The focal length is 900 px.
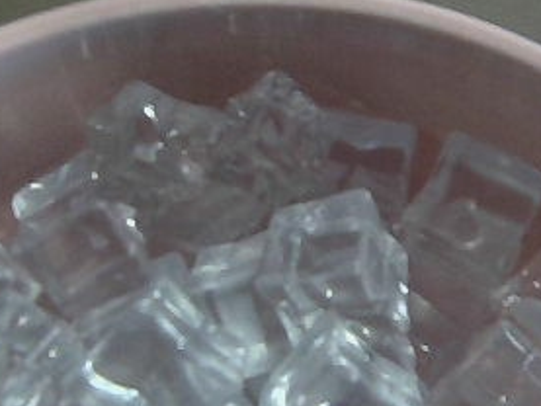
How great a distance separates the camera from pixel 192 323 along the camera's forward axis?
0.587 feet

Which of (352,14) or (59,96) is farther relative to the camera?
(59,96)

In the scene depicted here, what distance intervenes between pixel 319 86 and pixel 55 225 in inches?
2.33

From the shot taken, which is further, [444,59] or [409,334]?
[409,334]

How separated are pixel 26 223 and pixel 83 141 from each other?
20 mm

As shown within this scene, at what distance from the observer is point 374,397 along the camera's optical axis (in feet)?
0.581

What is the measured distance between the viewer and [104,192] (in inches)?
7.25

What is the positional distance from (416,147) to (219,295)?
49mm

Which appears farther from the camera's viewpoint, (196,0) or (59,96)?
(59,96)

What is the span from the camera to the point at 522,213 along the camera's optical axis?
0.179 meters

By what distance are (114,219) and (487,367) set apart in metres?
0.080

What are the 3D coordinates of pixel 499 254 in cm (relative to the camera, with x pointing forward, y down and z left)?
(18.1, 1.0, -4.6)

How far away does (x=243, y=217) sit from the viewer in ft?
0.599

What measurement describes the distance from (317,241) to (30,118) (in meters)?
0.059

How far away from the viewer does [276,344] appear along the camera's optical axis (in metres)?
0.181

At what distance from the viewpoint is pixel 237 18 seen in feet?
0.444

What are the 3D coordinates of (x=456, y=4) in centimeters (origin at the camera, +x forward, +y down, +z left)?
(22.7, -5.1, -4.8)

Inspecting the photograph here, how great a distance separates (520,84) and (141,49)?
6.2cm

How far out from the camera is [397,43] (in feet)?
0.463

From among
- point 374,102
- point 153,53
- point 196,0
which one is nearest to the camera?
point 196,0

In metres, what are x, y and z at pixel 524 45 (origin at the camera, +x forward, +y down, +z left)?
(0.131, -0.023, -0.038)

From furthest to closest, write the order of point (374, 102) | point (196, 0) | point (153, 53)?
point (374, 102), point (153, 53), point (196, 0)

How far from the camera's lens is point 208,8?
0.423 feet
